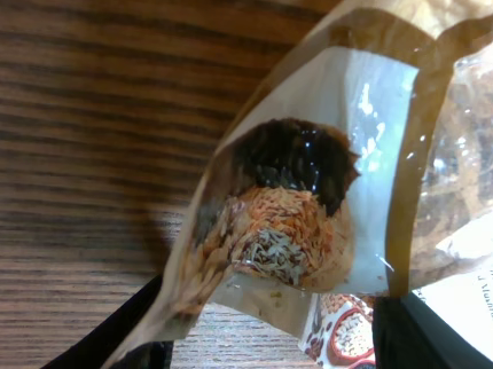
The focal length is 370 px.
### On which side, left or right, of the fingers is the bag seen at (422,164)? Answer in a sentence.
That's right.

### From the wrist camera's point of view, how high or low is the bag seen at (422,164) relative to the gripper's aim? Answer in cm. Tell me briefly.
3.4cm up in the wrist view.

